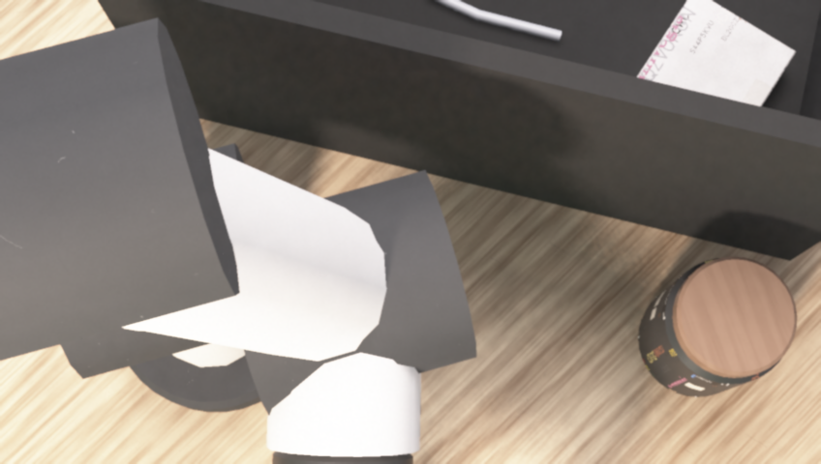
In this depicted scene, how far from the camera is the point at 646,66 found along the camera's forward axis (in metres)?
0.804

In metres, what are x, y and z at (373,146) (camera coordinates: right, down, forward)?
(-0.022, -0.051, 0.791)

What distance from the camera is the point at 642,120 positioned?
62.3 centimetres

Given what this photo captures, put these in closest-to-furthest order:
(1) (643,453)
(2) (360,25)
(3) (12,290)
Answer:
(3) (12,290) → (2) (360,25) → (1) (643,453)

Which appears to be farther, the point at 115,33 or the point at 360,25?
the point at 360,25

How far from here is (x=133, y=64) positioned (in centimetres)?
37.1

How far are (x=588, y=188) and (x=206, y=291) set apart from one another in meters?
0.414

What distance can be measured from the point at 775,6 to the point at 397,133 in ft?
0.891

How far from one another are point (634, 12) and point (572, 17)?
40mm

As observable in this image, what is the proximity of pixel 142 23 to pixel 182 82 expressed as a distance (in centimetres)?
3.0

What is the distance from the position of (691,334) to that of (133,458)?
0.338 m

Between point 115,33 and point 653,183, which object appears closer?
point 115,33

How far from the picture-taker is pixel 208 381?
76.2cm

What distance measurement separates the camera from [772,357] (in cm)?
68.7

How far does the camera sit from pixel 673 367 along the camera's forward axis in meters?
0.733

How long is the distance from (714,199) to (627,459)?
0.171 m

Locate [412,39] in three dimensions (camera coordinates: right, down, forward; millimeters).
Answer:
(1, -89, 609)

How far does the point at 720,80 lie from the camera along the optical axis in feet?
2.630

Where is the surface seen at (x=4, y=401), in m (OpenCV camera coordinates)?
(-0.245, 0.102, 0.794)

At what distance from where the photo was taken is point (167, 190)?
362 millimetres

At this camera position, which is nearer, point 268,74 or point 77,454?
point 268,74

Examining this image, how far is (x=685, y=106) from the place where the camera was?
602 mm

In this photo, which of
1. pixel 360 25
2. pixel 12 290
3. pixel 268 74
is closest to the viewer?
pixel 12 290
